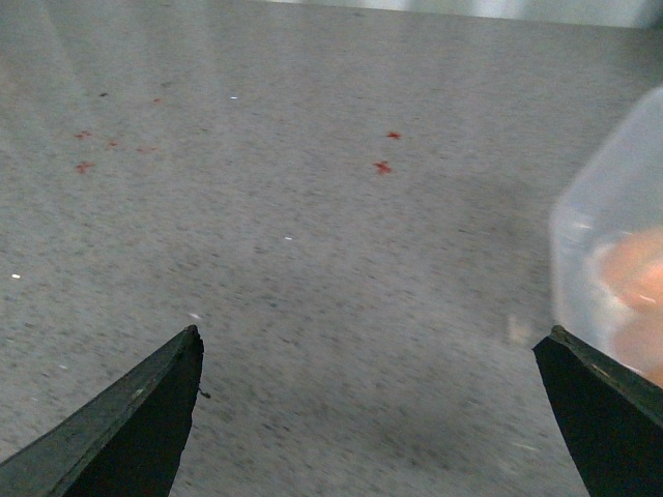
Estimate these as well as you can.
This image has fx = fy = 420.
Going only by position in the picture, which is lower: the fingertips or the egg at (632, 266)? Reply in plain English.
The fingertips are lower in the picture.
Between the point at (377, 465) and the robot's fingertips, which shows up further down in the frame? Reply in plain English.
In the frame, the point at (377, 465) appears further down.
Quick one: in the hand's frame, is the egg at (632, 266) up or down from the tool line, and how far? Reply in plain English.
Go 3.6 cm down.
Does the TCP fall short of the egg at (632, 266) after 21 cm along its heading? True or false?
False
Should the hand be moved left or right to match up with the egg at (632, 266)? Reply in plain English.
Right, that's it.
